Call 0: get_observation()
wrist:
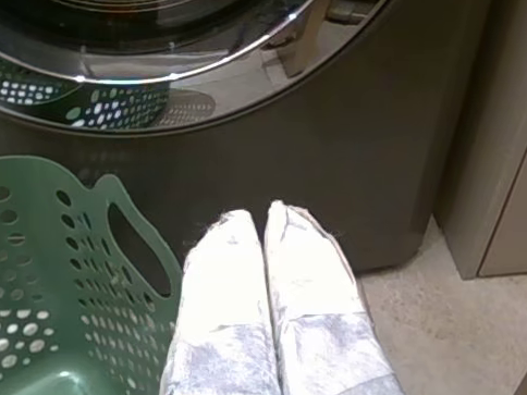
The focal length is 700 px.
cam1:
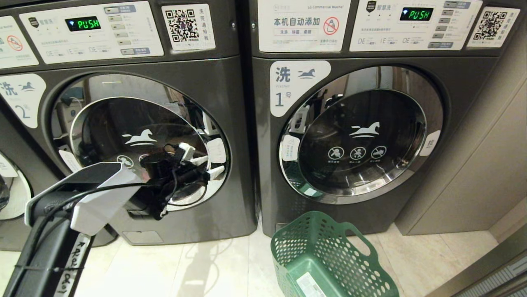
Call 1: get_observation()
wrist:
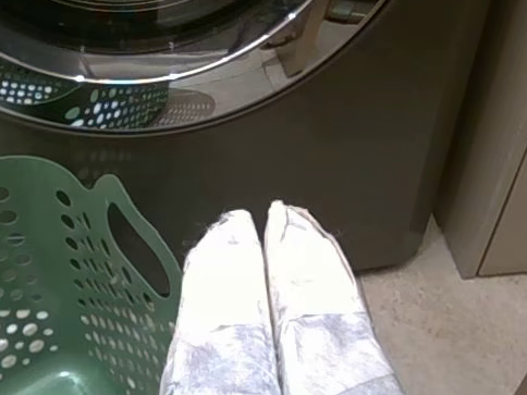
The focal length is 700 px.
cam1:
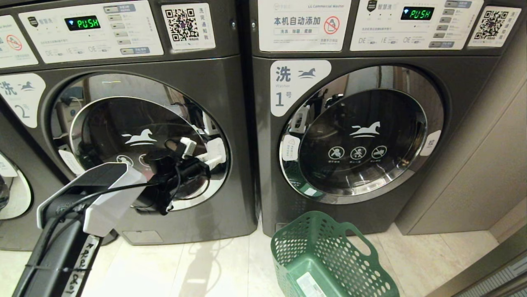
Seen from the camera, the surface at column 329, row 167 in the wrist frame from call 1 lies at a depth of 75.8 cm.
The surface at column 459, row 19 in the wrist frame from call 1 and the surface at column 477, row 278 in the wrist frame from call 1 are 37.3 cm apart.
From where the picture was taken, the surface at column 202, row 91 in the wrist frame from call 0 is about 64.4 cm away.
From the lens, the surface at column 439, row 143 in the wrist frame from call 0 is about 76.9 cm away.
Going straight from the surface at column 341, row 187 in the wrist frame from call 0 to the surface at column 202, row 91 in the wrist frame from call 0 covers 21.2 cm.
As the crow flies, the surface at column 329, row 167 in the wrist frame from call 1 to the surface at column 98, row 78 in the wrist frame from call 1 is 26.5 cm.
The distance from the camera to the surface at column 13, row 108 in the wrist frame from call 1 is 63.6 cm.
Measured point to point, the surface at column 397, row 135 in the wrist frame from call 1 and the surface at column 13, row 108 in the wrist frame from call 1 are 37.6 cm apart.
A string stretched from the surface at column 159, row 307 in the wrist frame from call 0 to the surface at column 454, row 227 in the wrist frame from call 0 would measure 47.7 cm.
